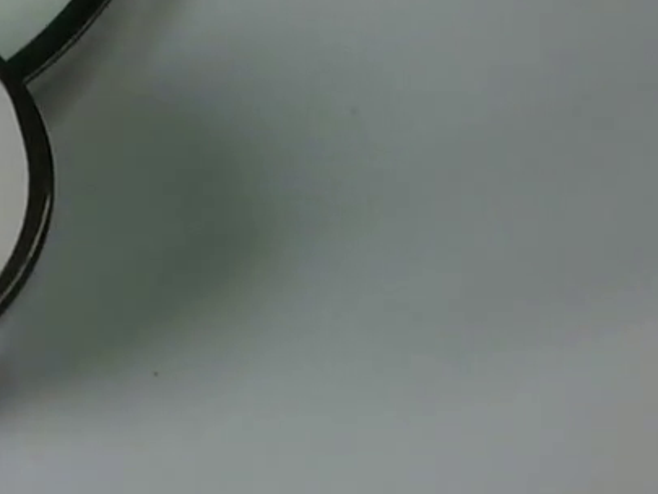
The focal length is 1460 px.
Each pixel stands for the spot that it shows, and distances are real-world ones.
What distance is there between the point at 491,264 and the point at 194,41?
89 mm

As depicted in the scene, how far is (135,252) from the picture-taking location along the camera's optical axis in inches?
13.18

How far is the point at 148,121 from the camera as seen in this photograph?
35.0 cm

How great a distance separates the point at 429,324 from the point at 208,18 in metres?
0.093

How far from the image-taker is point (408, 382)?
335 mm

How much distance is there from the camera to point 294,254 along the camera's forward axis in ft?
1.126

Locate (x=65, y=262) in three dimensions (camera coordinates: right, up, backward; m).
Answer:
(-0.059, -0.004, -0.331)

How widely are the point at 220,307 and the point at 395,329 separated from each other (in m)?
0.040

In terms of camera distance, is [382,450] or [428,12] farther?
[428,12]

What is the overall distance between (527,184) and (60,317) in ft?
0.382

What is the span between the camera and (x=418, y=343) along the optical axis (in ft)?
1.116

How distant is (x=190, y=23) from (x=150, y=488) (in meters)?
0.119

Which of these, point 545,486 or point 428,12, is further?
point 428,12

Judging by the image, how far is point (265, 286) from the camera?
0.338 metres

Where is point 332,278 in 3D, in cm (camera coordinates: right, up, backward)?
(0.1, -0.7, -34.2)

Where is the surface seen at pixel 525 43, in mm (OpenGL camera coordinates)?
(48, 51, -381)

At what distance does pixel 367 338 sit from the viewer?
13.30 inches

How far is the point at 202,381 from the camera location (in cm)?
32.5

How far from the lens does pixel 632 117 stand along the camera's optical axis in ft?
1.237

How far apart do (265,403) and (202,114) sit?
74 mm
